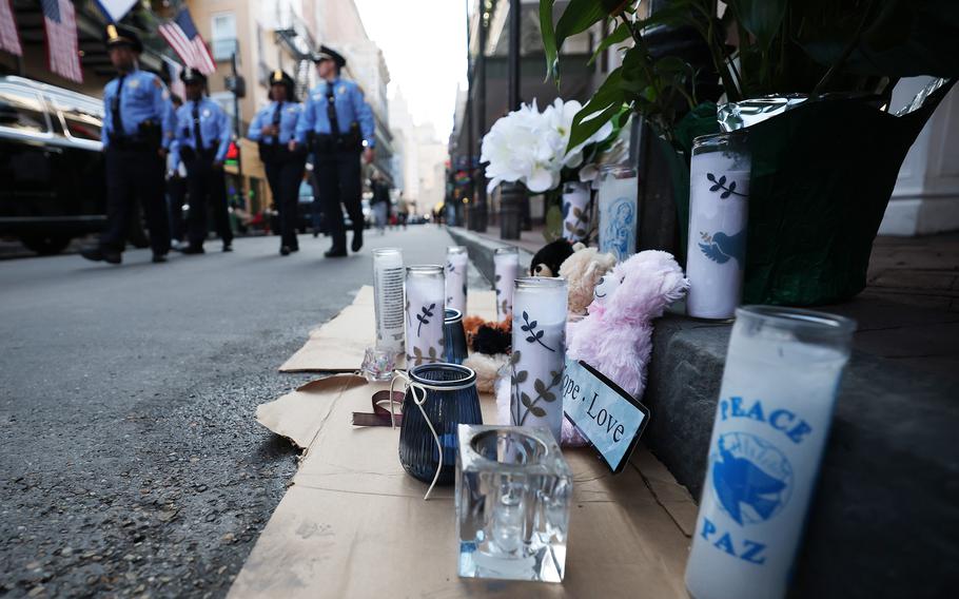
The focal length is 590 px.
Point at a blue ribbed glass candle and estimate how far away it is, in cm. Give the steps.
Position in the image: (443, 417)
Edge pixels: (421, 480), (451, 364)
Apparent span = √((451 - 421)² + (480 - 364)²) = 120 px
Physical span ≈ 11.0 cm
Distance from the camera = focal length · physical span / apparent span = 590 · 11.0 / 120 = 54.1 cm
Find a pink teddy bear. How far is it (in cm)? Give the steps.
Position in the image: (627, 317)
Edge pixels: (564, 436), (661, 252)
Apparent span = √((661 - 564)² + (436 - 252)²) = 208 px
Physical span ≈ 21.5 cm
Distance from the camera = focal length · physical span / apparent span = 590 · 21.5 / 208 = 61.0 cm
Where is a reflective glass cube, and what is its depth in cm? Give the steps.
Position in the image: (511, 502)
Edge pixels: (503, 426), (520, 578)
Apparent span = √((520 - 503)² + (578 - 426)²) = 153 px
Physical span ≈ 11.0 cm
Distance from the camera = focal length · physical span / apparent span = 590 · 11.0 / 153 = 42.4 cm
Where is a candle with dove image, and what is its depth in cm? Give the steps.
Position in the image: (718, 224)
Edge pixels: (711, 316), (722, 135)
Apparent span = √((722 - 711)² + (316 - 135)²) = 181 px
Physical span ≈ 17.5 cm
Distance from the camera = focal length · physical span / apparent span = 590 · 17.5 / 181 = 57.0 cm
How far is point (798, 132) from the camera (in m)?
0.531
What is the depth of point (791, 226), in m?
0.578
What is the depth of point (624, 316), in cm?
61.8
